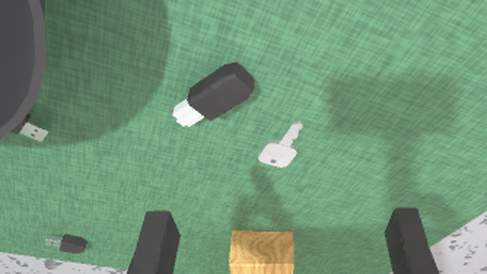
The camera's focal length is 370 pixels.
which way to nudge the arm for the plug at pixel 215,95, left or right Left
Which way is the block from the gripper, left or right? Left
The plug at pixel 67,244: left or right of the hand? Left
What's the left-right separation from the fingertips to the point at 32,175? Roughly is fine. 7 in left
